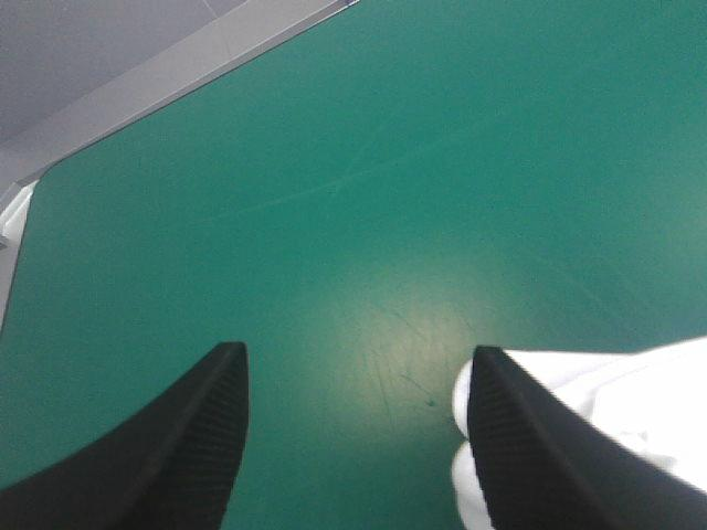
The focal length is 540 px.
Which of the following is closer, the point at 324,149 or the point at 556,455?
the point at 556,455

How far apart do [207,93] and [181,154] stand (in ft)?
0.22

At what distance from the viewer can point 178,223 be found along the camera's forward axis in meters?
0.41

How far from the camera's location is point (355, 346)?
0.979ft

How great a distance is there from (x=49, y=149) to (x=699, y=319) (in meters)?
0.61

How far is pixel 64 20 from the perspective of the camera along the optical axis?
0.60 m

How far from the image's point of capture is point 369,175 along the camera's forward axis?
1.176 ft

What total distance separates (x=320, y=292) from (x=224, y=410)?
0.22 m

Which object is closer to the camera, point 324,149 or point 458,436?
point 458,436

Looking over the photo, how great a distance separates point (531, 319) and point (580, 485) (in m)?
0.21

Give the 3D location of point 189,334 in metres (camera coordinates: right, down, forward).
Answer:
(-0.105, 0.061, 0.352)

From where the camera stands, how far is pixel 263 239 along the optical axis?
36.8 centimetres

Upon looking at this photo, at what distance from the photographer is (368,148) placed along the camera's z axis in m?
0.37

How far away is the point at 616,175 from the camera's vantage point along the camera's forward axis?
11.38 inches

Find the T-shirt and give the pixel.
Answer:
[652,381]

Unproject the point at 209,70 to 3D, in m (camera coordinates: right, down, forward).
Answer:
(-0.142, -0.169, 0.545)

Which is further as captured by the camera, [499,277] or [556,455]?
[499,277]

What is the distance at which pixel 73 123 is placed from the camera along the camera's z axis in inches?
23.76
